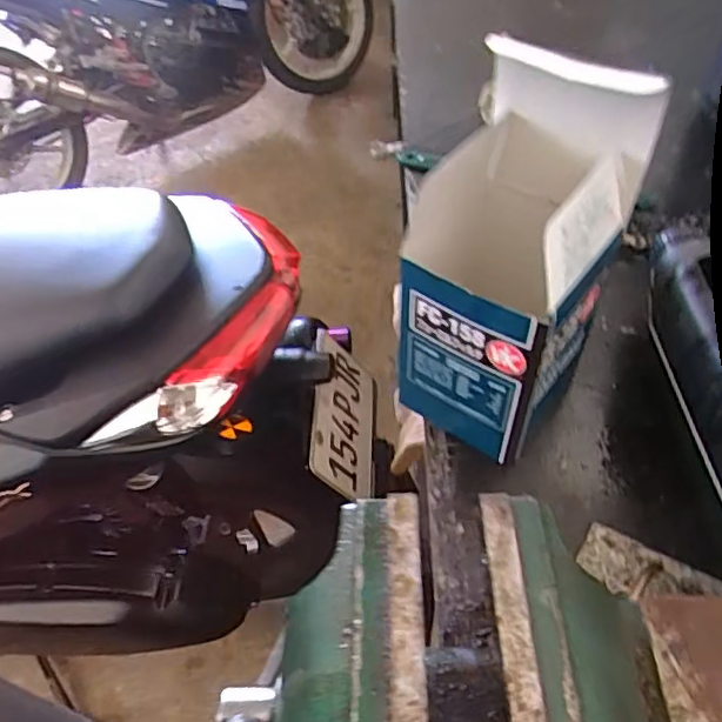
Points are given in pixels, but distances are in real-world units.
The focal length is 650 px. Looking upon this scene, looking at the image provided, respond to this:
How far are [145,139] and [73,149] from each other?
35.9cm

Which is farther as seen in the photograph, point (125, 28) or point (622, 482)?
point (125, 28)

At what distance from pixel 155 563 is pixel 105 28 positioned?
2.207 meters

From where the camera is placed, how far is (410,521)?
0.279m

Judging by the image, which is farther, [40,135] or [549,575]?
[40,135]

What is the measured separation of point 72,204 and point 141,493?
1.172ft

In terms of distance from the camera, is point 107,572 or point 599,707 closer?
point 599,707

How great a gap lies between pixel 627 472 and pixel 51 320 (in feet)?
1.830

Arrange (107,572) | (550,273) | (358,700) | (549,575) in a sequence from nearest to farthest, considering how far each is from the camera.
(358,700)
(549,575)
(550,273)
(107,572)

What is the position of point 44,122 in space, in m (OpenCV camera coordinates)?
(-1.077, -0.809, 2.224)

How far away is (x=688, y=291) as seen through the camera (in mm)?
464

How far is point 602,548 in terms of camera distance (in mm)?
445

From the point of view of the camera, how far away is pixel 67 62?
2424 millimetres

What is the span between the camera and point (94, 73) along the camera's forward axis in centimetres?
244.1

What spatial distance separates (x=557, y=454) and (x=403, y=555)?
0.266m

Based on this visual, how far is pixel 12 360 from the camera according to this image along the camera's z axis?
66.5 centimetres

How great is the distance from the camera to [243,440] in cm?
83.8

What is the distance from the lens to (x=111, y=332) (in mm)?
651

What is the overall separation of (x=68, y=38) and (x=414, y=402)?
2390 millimetres

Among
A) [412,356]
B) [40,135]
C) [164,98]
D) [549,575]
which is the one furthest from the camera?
[164,98]

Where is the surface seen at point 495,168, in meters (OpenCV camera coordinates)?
(0.096, -0.137, 0.465)

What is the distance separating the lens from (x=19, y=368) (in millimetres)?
661

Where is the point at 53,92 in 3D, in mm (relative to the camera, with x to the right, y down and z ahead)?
(-1005, -878, 2139)
